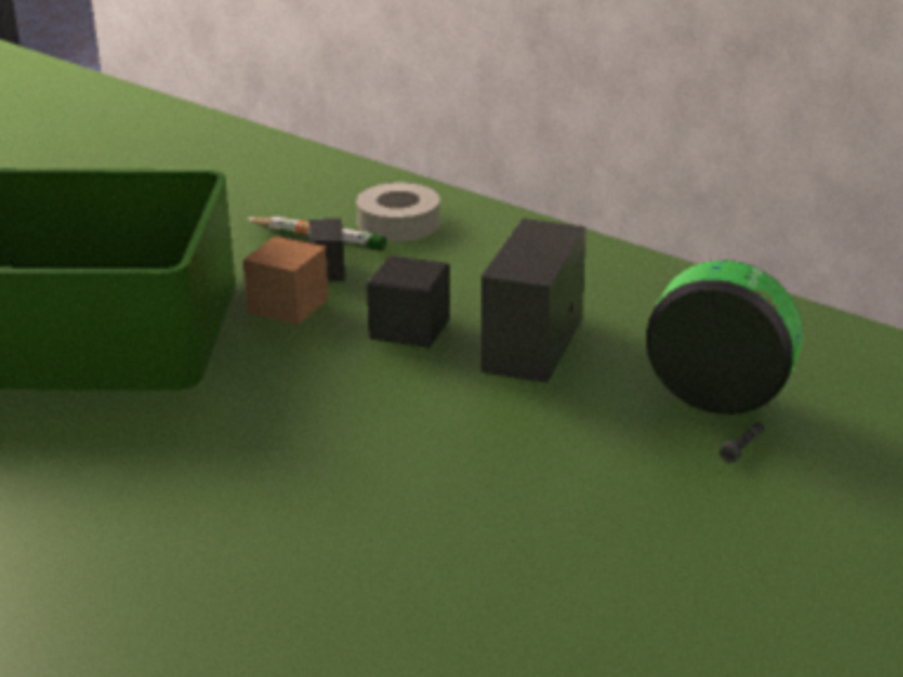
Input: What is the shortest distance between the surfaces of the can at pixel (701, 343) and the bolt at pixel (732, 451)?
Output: 1.1 centimetres
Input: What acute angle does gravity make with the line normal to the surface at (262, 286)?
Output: 90°
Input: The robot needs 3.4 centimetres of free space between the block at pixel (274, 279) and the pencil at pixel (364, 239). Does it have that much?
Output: yes
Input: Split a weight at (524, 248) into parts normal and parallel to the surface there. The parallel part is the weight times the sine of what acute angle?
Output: 0°
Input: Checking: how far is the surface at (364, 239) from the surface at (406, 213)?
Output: 3.6 centimetres
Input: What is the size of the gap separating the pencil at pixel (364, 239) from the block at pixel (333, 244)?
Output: 1.6 centimetres
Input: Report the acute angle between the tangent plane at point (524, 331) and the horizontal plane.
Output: 90°
